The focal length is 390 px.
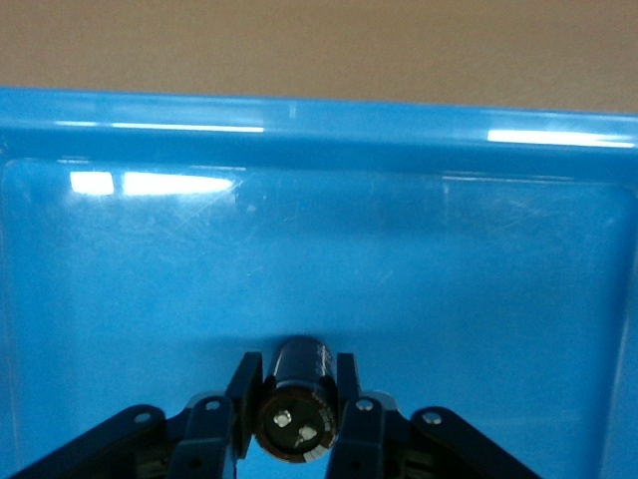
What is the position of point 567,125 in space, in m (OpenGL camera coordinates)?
(0.091, 0.044, -0.141)

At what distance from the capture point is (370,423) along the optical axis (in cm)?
10.9

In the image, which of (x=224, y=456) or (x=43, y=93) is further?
(x=43, y=93)

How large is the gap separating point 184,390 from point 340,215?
110 millimetres

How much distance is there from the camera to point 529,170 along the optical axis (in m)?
0.164

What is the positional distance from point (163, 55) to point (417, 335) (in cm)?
16.6

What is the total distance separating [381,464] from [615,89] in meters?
0.183

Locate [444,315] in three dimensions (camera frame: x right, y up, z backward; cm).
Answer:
(5.7, -3.3, -17.9)

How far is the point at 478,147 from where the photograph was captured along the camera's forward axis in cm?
14.6

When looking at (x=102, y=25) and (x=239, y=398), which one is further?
(x=102, y=25)

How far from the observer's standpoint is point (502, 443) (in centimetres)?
19.0

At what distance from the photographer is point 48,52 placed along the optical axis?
0.160m

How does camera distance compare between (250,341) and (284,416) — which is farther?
(250,341)

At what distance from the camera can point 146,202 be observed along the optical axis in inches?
6.62

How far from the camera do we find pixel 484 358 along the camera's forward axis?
183 mm

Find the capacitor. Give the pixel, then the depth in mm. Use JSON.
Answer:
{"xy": [296, 396], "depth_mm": 125}

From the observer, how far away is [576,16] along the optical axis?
6.42 inches

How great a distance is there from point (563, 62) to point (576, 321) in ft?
0.385
